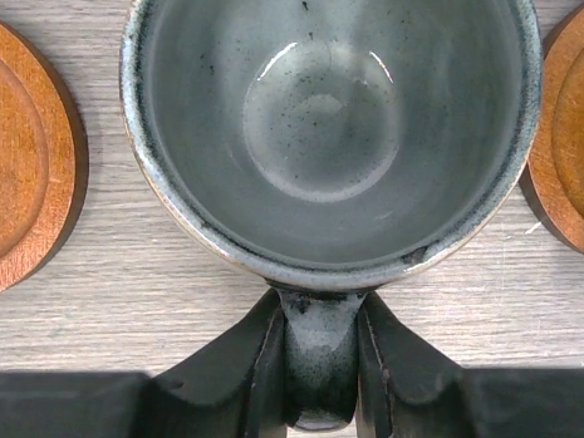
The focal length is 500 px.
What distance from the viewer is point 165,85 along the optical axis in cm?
10.4

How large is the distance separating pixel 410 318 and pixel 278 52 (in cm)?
11.9

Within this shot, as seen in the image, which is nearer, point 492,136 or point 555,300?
point 492,136

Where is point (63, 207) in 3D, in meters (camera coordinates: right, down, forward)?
(-0.081, -0.004, 0.181)

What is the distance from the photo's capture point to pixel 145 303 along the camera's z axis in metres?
0.20

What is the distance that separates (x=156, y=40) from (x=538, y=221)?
15.7cm

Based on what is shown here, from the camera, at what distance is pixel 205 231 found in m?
0.10

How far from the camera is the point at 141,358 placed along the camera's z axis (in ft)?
0.65

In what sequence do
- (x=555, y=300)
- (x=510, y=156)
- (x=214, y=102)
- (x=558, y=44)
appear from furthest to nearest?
(x=555, y=300) → (x=558, y=44) → (x=214, y=102) → (x=510, y=156)

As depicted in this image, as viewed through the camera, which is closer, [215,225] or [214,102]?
[215,225]

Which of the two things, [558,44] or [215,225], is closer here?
[215,225]

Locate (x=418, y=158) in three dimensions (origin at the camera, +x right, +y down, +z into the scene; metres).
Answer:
(0.032, -0.015, 0.122)

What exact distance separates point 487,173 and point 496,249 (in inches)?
4.05

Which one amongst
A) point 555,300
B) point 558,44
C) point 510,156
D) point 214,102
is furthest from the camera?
point 555,300

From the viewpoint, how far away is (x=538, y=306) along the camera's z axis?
0.19 meters

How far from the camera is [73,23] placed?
0.600ft

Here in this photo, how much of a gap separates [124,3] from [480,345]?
0.618ft

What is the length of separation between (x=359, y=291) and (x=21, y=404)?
81 mm

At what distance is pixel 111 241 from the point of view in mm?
193

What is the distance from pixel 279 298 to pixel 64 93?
0.12 meters

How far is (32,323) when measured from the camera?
0.20 m

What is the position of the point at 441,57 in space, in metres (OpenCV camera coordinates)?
(0.035, -0.038, 0.114)

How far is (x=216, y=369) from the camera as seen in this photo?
0.265 ft
